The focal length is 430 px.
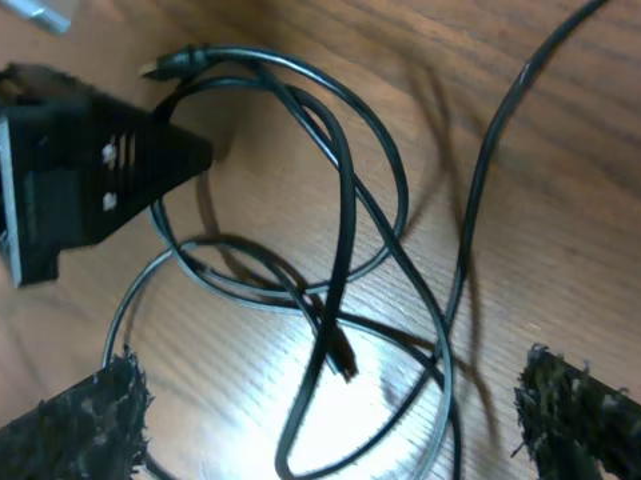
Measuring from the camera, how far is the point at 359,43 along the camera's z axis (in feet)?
0.711

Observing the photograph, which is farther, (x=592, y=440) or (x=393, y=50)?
(x=393, y=50)

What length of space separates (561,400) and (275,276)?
0.547ft

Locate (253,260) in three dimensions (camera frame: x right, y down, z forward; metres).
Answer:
(-0.037, 0.011, 0.237)

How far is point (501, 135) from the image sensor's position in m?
0.192

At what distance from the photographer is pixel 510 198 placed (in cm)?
19.0

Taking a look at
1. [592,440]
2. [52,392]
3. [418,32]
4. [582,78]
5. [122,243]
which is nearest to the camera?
[592,440]

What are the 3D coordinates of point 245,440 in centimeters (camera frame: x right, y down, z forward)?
(-4.1, 11.0, 23.8)

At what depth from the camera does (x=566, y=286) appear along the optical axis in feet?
0.596

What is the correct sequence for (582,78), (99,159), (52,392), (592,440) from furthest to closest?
(52,392), (582,78), (99,159), (592,440)

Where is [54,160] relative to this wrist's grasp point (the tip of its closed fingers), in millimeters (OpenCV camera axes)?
(-87, -60, 46)

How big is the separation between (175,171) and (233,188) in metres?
0.040

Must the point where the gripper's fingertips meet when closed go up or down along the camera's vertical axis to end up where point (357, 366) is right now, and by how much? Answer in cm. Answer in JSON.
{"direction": "down", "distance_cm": 2.8}

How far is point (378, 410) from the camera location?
0.210 m

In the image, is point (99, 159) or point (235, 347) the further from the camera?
point (235, 347)

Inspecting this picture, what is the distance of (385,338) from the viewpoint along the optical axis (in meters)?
0.209

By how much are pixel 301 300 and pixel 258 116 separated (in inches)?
4.04

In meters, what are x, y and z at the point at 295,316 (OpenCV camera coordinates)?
(-0.013, 0.040, 0.227)

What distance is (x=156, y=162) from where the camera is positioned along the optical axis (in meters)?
0.193

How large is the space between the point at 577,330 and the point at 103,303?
0.266m

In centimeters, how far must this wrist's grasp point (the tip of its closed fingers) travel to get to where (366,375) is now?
12.4

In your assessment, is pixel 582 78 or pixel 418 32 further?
pixel 418 32

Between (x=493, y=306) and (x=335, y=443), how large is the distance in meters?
0.104

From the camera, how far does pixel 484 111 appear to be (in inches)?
7.66

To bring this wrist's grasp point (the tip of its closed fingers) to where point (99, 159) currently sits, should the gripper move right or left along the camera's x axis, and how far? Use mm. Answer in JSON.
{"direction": "left", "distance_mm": 81}

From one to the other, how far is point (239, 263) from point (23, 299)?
0.181 meters

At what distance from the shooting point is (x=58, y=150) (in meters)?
0.141
